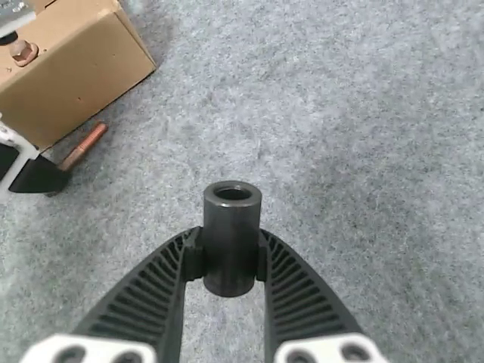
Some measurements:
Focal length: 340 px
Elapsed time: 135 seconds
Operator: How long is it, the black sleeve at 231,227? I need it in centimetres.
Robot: Probably 4.3 centimetres.
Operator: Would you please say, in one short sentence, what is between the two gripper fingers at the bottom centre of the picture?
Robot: It is a dark, hollow cylinder with an opening at the top.
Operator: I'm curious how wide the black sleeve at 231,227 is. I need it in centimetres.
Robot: That'd be about 2.1 centimetres.
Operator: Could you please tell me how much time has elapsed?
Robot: 135 seconds
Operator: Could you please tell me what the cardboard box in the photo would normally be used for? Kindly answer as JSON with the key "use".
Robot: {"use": "holding, storing or shipping items"}
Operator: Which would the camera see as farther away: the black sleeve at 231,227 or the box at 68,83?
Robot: The box is farther.
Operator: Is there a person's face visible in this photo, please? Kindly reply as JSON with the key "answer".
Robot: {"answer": "no"}
